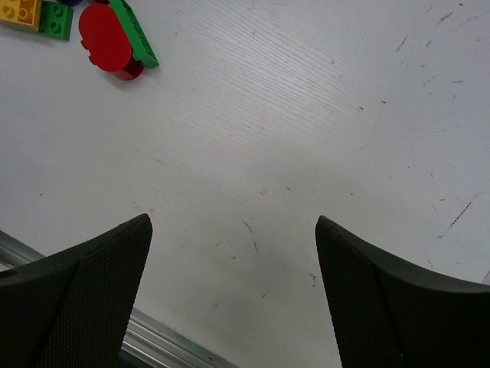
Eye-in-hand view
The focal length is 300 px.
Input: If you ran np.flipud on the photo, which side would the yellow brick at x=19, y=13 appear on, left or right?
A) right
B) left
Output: B
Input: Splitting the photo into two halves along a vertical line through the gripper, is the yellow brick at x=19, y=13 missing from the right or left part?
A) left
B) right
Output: B
